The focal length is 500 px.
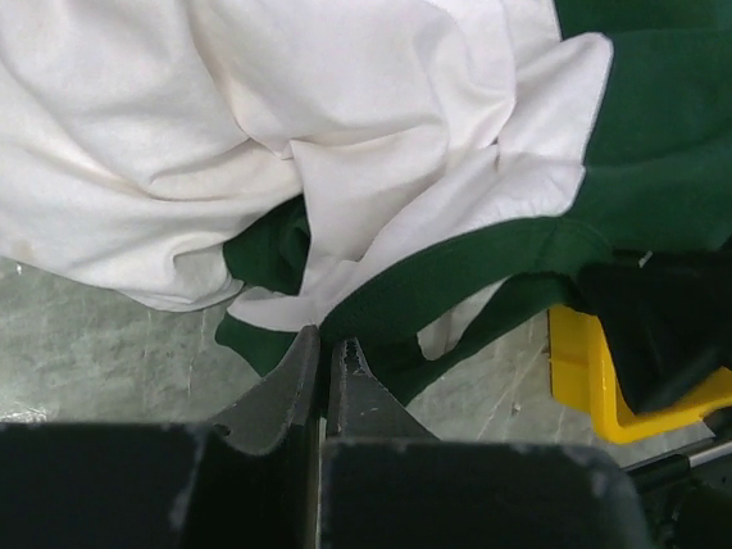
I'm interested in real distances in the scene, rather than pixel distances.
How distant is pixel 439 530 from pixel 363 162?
6.98 inches

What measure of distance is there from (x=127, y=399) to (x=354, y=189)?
6.76 inches

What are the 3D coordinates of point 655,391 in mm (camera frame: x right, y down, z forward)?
(118, 48, 205)

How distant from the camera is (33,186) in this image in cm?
20.2

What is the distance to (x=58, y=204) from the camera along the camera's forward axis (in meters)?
0.203

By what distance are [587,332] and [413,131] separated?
0.207m

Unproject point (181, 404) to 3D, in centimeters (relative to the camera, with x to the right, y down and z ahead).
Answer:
(-10.2, 7.2, 27.2)

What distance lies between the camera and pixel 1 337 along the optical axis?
0.238 metres

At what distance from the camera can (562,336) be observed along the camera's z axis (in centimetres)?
36.5

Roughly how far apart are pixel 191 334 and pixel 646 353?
0.224 meters

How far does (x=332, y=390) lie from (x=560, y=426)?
342 mm

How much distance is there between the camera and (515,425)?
0.368m

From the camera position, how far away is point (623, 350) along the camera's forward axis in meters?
0.222

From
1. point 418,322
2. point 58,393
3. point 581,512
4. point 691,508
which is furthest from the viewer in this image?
point 691,508

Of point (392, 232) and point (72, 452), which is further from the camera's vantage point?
point (392, 232)

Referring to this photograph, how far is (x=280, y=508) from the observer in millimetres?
53

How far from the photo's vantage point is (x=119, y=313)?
0.260 metres

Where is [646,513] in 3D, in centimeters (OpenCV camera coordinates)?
(23.2, 19.7, 41.3)

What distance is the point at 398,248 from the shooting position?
17.5 centimetres

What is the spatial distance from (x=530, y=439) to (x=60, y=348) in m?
0.316

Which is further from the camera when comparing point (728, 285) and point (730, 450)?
point (730, 450)

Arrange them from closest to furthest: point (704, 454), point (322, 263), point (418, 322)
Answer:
point (418, 322) < point (322, 263) < point (704, 454)

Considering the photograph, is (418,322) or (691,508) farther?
(691,508)
